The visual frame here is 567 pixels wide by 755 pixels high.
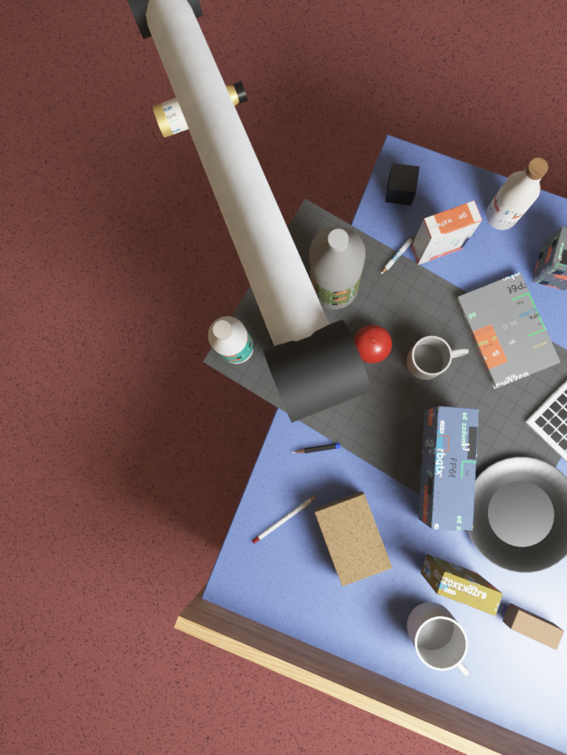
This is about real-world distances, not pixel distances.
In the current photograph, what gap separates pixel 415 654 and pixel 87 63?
178.8 cm

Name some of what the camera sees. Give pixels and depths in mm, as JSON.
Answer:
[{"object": "box", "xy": [352, 538], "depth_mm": 1242}, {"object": "pencil", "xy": [399, 253], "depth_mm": 1359}]

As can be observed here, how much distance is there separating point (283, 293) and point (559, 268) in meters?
0.77

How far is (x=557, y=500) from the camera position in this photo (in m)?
1.30

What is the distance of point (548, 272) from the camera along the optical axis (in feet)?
4.17

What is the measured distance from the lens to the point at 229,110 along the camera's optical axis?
729mm

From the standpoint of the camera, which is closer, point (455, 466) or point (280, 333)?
point (280, 333)

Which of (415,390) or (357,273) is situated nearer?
(357,273)

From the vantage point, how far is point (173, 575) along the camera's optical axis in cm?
192.8

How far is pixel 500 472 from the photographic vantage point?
4.284 ft

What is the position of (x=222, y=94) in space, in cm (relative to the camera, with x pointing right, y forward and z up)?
(-6.2, 73.9, 28.8)

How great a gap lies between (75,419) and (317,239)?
3.641 ft

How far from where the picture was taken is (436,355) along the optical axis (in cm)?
134.1

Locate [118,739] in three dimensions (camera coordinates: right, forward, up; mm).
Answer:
(-429, 1894, -944)

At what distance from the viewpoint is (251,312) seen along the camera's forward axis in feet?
4.50

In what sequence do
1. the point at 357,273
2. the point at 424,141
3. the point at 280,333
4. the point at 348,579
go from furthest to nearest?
the point at 424,141 > the point at 348,579 > the point at 357,273 > the point at 280,333

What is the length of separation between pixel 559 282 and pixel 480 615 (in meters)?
0.61

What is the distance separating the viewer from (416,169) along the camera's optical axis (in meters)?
1.31
